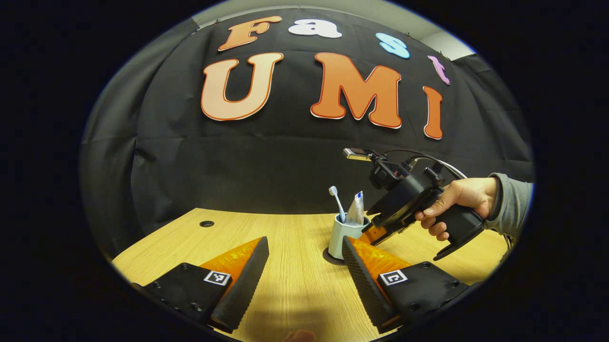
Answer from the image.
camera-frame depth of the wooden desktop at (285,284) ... 22.7 centimetres
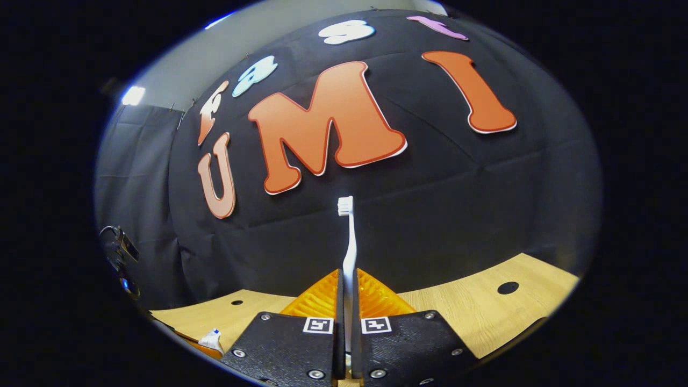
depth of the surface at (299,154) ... 38.8 centimetres
